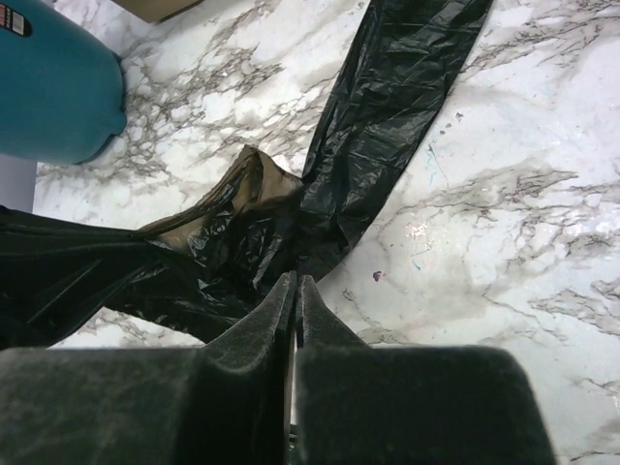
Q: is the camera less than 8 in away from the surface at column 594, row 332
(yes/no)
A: no
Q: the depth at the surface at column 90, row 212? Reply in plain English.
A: It's roughly 23 in from the lens.
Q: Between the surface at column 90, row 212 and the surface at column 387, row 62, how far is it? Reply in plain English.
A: About 19 in.
